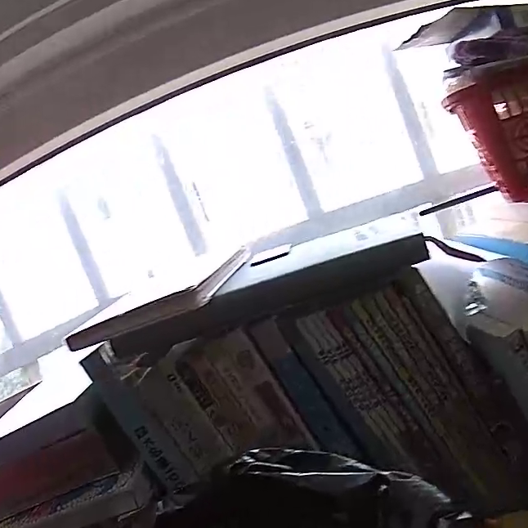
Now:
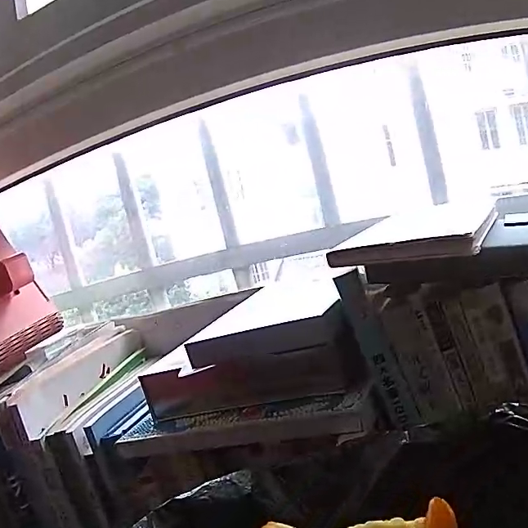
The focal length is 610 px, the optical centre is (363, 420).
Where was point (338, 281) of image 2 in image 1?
[85, 363]
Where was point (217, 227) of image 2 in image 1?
[0, 328]
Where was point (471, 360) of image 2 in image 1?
[233, 411]
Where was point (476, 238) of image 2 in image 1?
[203, 288]
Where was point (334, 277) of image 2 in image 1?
[80, 360]
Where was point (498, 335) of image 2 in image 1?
[252, 380]
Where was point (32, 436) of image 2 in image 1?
out of view
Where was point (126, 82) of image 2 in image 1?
out of view
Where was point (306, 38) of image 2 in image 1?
[37, 123]
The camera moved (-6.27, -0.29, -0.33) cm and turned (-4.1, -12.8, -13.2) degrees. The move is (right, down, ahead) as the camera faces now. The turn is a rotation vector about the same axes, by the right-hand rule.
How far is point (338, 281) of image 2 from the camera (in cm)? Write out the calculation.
Same point in image 1: (85, 363)
Lens distortion: too large to triangulate
Estimated depth ≈ 38.3 cm
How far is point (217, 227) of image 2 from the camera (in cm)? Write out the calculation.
Same point in image 1: (0, 328)
Lens distortion: too large to triangulate
Estimated depth ≈ 64.2 cm
